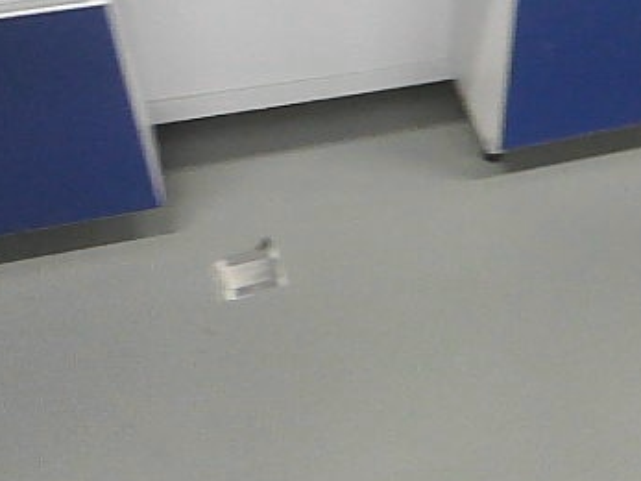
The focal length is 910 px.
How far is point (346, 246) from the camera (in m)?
1.837
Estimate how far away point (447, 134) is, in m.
2.057
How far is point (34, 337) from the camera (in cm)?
170.2
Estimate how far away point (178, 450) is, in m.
1.532
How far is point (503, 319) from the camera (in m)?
1.702
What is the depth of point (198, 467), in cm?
150.9
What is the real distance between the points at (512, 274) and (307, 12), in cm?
72.3
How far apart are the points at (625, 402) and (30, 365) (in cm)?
108.3
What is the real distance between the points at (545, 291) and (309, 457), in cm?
56.4
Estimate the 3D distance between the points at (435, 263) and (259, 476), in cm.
55.3
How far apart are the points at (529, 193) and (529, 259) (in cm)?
19.8
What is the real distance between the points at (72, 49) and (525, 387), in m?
0.948
